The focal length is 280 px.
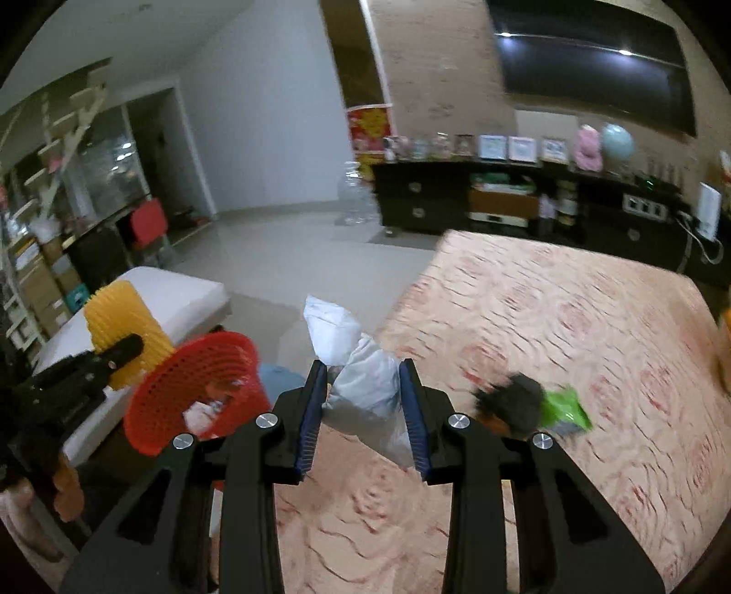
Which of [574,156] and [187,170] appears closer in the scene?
[574,156]

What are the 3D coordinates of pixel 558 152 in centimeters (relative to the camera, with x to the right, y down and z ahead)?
(87.0, -66.3, 90.6)

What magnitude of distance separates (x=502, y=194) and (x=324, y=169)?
4.839 ft

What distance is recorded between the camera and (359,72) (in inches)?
56.06

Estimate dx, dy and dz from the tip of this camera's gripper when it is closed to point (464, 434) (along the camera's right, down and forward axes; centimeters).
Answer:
(2.7, 0.1, -6.0)

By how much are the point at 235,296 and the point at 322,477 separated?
1414 mm

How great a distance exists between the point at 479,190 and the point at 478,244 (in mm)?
851

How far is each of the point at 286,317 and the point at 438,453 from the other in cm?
117.1

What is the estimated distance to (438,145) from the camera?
1.229 metres

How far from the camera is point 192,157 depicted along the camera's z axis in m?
2.866

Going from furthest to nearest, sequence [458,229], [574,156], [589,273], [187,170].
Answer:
[187,170] → [458,229] → [574,156] → [589,273]

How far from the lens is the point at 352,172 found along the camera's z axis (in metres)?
1.780

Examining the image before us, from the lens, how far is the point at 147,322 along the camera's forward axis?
0.592 ft

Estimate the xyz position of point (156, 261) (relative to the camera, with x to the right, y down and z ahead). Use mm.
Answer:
(-2071, -396, 2246)

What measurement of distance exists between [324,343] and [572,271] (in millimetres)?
505

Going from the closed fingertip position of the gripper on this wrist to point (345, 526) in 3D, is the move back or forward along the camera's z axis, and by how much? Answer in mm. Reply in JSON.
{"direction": "forward", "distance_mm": 61}

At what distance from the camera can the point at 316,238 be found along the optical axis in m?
1.857

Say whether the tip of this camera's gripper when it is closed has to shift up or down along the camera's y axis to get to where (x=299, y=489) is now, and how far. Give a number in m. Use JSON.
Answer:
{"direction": "down", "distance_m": 0.147}

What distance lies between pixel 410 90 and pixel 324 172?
99.7 cm

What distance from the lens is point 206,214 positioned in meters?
3.414

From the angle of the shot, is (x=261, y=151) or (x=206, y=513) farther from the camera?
(x=261, y=151)

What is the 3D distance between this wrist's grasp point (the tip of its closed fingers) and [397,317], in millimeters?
288

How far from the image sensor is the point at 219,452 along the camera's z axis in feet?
0.218

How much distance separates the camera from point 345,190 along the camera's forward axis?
1.833 metres

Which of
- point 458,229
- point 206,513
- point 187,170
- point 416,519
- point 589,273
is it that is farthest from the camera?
point 187,170

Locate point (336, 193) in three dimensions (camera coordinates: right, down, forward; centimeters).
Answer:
(-22.5, -88.7, 219.1)

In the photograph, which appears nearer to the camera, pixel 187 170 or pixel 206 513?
pixel 206 513
